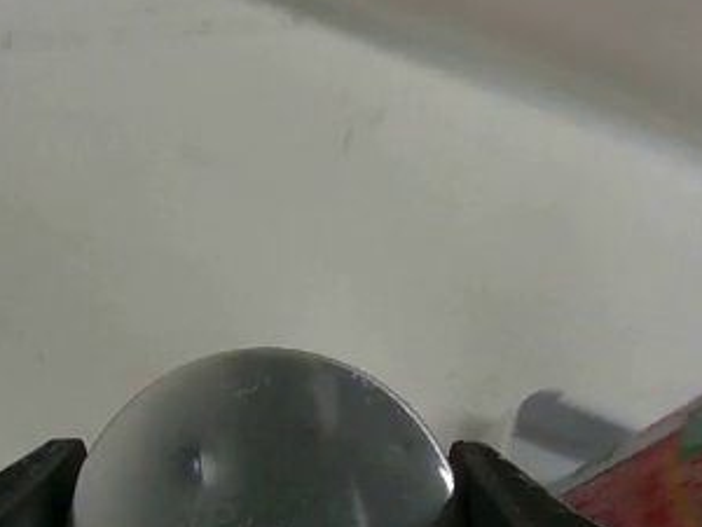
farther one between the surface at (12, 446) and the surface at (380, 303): the surface at (380, 303)
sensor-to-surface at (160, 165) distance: 17.2 inches
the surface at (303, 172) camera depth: 17.9 inches
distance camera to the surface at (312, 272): 16.8 inches
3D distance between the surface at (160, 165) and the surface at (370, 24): 6.2 inches
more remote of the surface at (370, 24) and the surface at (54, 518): the surface at (370, 24)
